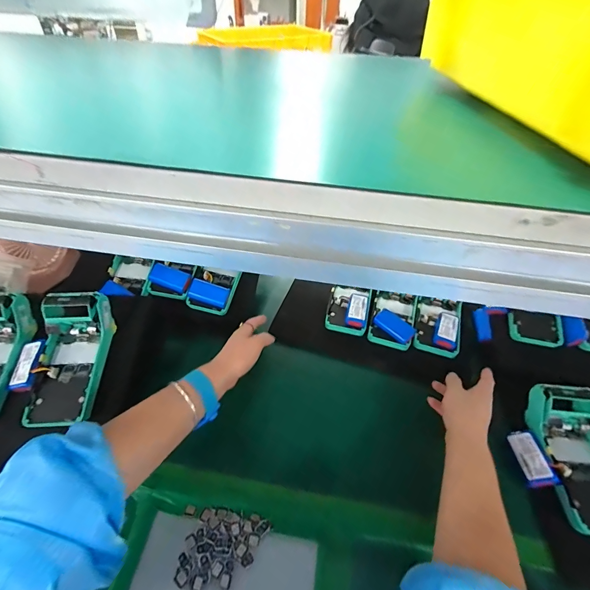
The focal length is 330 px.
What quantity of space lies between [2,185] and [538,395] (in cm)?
61.1

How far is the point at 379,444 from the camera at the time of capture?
460mm

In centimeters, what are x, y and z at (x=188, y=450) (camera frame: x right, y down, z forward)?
(-14.7, 21.6, 45.5)

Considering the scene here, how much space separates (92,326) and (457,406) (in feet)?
1.637

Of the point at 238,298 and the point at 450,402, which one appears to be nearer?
the point at 450,402

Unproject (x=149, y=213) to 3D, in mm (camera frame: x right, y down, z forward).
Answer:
(-81, -46, 183)

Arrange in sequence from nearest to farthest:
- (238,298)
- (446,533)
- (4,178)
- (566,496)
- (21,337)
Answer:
(4,178) → (446,533) → (566,496) → (21,337) → (238,298)

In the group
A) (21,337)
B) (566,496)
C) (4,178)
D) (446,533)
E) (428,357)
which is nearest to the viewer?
(4,178)

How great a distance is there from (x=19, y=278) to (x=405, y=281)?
25.65 inches

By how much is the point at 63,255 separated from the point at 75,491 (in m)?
0.565

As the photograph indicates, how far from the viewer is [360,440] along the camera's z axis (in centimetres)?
46.9

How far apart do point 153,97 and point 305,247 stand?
2.876 feet

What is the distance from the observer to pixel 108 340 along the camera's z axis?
462 millimetres

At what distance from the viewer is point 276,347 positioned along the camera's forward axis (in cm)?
57.3

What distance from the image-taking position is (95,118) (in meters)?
0.809

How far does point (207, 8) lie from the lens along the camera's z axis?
49.4 centimetres

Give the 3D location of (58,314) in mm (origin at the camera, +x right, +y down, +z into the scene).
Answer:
(-320, 26, 443)

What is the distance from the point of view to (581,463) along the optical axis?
1.426ft

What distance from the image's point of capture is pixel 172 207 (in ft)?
0.580

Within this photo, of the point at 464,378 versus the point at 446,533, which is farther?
the point at 464,378

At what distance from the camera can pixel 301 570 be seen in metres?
0.367

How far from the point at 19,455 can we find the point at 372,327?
1.591ft

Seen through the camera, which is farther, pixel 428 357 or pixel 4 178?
pixel 428 357
